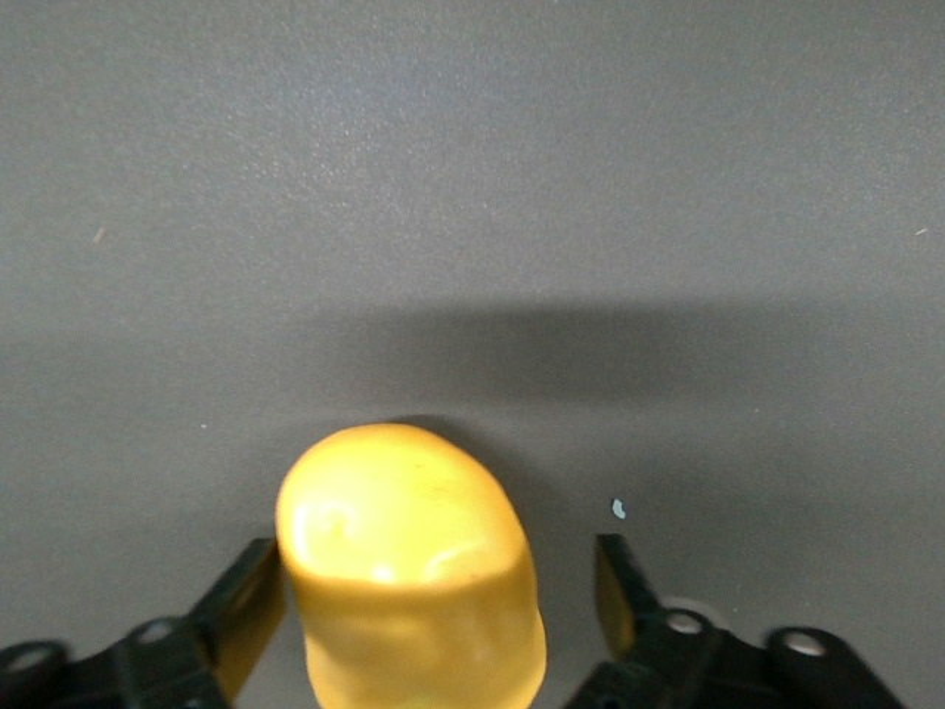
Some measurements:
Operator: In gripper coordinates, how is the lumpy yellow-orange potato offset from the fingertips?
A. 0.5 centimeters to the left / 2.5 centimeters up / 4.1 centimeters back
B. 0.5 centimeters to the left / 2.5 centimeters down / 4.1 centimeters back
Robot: A.
